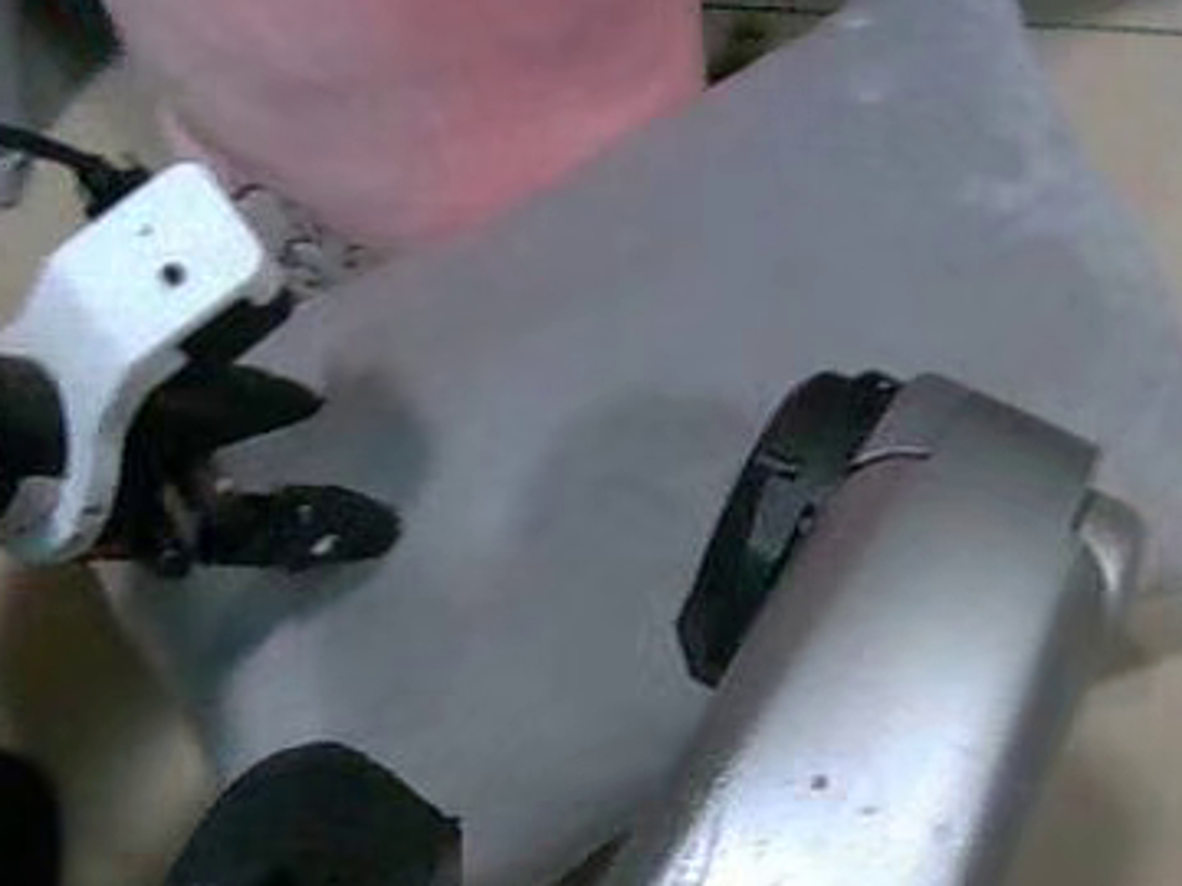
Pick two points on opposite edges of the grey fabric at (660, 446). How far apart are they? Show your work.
True size ≈ 41.0 cm
Opposite edges: (180, 684), (1125, 217)
Size in the image = √((1125 - 180)² + (684 - 217)²) = 1054 px
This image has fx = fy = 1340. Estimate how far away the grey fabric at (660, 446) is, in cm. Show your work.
Depth = focal length · true size / size in the image = 1340 · 41.0 / 1054 = 52.1 cm
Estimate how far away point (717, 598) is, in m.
0.30
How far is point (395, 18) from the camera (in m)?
0.44
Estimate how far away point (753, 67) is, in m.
0.55
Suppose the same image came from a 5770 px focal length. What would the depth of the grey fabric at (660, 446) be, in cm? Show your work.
Depth = focal length · true size / size in the image = 5770 · 41.0 / 1054 = 224.4 cm
